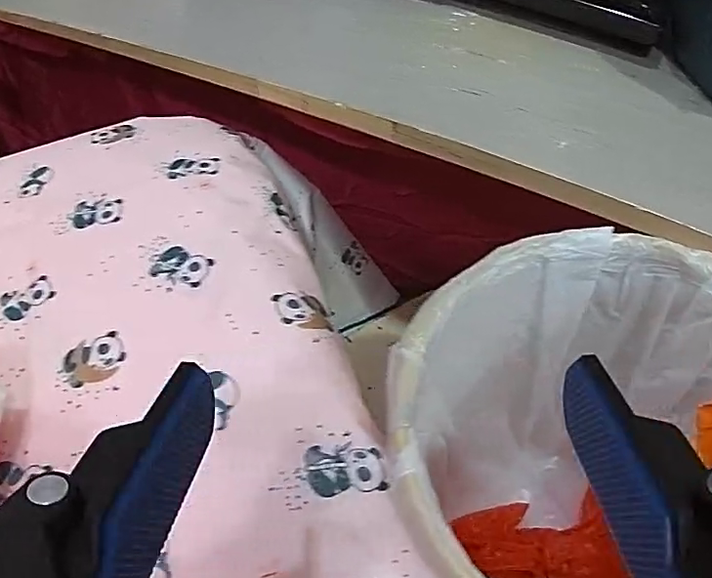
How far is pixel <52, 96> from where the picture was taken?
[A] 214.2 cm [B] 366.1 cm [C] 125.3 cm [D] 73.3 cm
D
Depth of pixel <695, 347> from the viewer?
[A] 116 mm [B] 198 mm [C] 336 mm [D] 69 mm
C
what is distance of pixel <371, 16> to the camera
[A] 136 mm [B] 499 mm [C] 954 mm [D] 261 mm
B
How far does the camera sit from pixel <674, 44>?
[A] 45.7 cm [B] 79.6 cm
A
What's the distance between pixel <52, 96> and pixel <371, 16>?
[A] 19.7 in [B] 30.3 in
A
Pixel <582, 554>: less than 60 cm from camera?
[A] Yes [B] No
A
